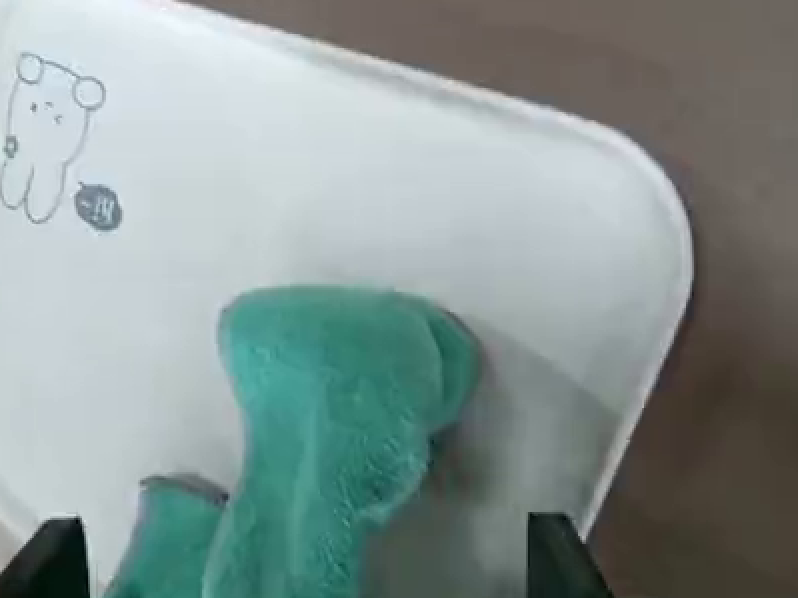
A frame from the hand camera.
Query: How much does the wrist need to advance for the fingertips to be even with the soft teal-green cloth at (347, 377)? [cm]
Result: Estimated 3.0cm.
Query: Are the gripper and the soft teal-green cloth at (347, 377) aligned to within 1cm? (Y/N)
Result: N
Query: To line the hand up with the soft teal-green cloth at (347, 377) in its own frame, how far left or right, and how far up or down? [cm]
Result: Move 0.6cm right and 2.2cm up.
